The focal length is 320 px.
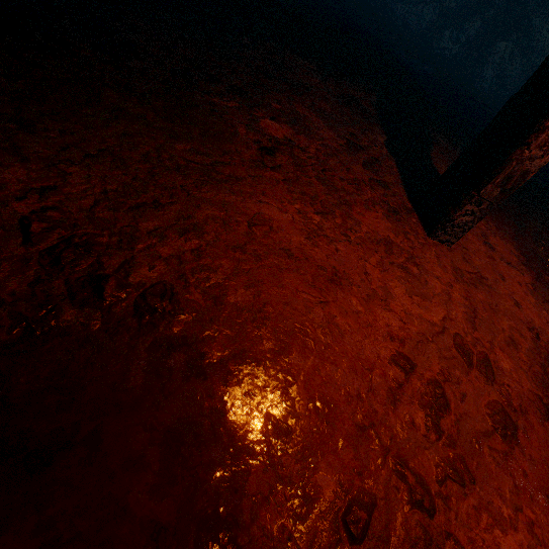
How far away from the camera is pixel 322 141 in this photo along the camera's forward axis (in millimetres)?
2816

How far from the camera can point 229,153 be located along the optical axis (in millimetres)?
2190

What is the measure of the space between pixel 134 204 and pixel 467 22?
31.9ft

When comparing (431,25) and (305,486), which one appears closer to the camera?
(305,486)

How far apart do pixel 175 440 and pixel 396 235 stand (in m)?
1.97

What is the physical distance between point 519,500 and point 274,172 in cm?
222

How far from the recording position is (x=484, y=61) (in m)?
7.41

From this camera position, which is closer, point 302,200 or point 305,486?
point 305,486

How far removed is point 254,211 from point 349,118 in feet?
7.05

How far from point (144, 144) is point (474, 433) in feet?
7.41

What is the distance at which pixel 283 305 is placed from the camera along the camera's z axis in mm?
1413

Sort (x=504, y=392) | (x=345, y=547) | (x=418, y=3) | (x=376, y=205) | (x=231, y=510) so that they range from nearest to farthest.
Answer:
(x=231, y=510)
(x=345, y=547)
(x=504, y=392)
(x=376, y=205)
(x=418, y=3)

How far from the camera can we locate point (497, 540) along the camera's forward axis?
3.84 feet

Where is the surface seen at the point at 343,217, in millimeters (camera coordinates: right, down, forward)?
(476, -381, 2207)

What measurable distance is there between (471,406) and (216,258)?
1.46 m

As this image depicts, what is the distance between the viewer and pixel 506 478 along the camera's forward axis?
4.48ft

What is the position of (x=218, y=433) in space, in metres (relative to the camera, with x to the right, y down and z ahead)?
(-0.18, 0.51, 1.02)

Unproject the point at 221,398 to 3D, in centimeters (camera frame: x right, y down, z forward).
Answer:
(-17, 42, 107)

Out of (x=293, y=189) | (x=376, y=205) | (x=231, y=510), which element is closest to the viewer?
(x=231, y=510)

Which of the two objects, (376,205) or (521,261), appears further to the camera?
(521,261)

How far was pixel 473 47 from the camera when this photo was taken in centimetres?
774

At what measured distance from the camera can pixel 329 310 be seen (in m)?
1.54

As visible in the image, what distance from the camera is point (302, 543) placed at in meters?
0.96
